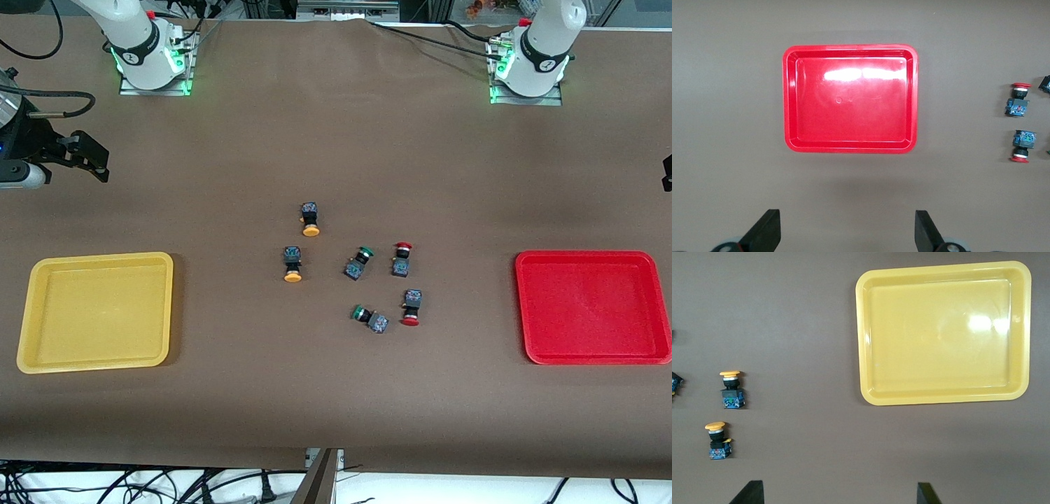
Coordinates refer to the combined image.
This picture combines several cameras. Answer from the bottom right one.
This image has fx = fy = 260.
Prompt: Distance from the yellow tray at (940, 399) to the yellow buttons at (718, 440)? Use a full sentence.
Response: The 3D distance between the yellow buttons at (718, 440) and the yellow tray at (940, 399) comes to 0.485 m.

Prompt: For my lab report, what is the width of the yellow tray at (940, 399)? Use a full sentence.
Response: The real width of the yellow tray at (940, 399) is roughly 0.335 m.

